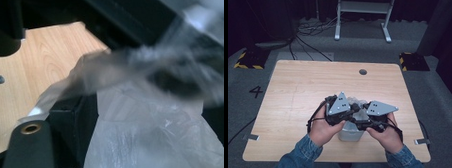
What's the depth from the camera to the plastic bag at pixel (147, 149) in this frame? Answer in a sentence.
The depth is 28.5 cm.
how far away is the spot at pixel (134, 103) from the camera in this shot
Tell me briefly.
33.8 cm.
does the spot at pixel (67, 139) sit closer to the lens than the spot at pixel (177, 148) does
yes
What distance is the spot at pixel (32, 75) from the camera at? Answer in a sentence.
It's roughly 38.6 cm from the lens.
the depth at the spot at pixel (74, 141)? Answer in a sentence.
The spot at pixel (74, 141) sits about 9.4 cm away.
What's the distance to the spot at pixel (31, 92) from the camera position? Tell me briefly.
35.8 cm, roughly.
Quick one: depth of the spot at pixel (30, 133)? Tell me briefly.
Maybe 8.5 cm.
